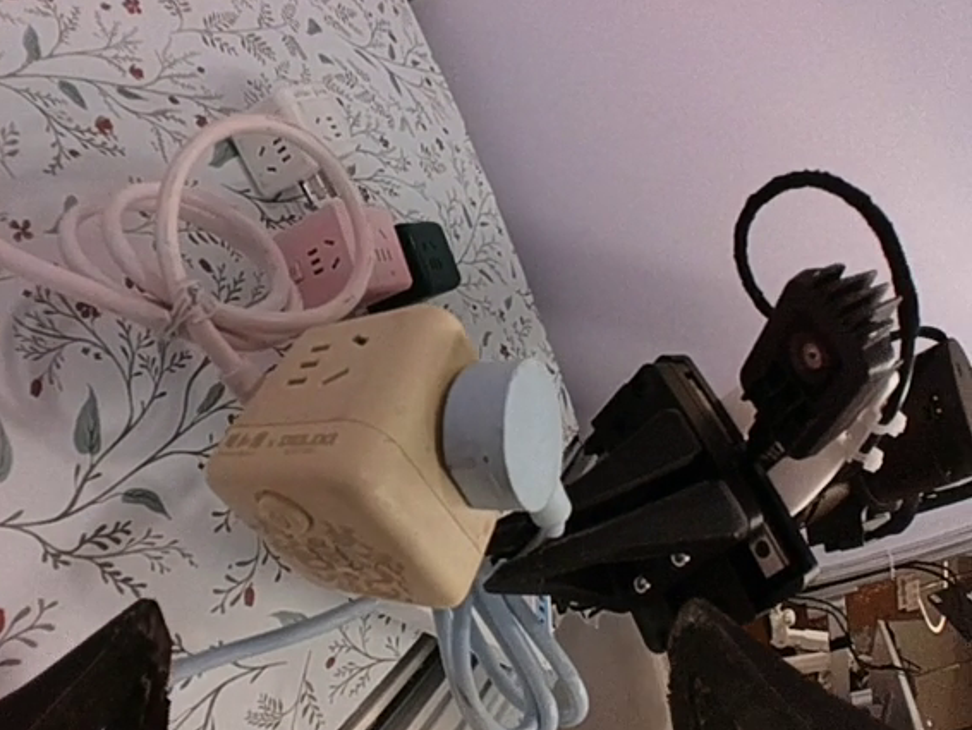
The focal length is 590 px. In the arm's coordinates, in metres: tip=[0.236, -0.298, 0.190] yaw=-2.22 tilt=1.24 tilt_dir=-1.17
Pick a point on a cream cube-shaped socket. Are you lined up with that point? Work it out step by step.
Cream cube-shaped socket: pixel (330, 466)
Spot straight below the gripper: (38, 608)
Error right in the image ≈ -0.004 m
Error up in the image ≈ 0.036 m
Image right, in the arm's axes = (cos(yaw), sin(yaw)) = (cos(-2.22), sin(-2.22)) = (-0.605, -0.797)
Image up, in the arm's axes = (-sin(yaw), cos(yaw)) = (0.797, -0.605)
Move = error right * image right + error up * image up = -0.004 * (-0.605, -0.797) + 0.036 * (0.797, -0.605) = (0.031, -0.019) m
New position = tip + move = (0.236, -0.298) + (0.031, -0.019) = (0.267, -0.317) m
Distance to move = sqrt(0.031^2 + (-0.019)^2) = 0.036 m
Lined up (within 0.02 m)? 0.036 >= 0.02, so no
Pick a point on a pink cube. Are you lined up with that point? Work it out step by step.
Pink cube: pixel (315, 246)
Spot straight below the gripper: (38, 608)
Error right in the image ≈ 0.099 m
Error up in the image ≈ 0.227 m
Image right, in the arm's axes = (cos(yaw), sin(yaw)) = (cos(-2.22), sin(-2.22)) = (-0.605, -0.797)
Image up, in the arm's axes = (-sin(yaw), cos(yaw)) = (0.797, -0.605)
Move = error right * image right + error up * image up = 0.099 * (-0.605, -0.797) + 0.227 * (0.797, -0.605) = (0.121, -0.216) m
New position = tip + move = (0.236, -0.298) + (0.121, -0.216) = (0.357, -0.514) m
Distance to move = sqrt(0.121^2 + (-0.216)^2) = 0.248 m
Lined up (within 0.02 m)? 0.248 >= 0.02, so no
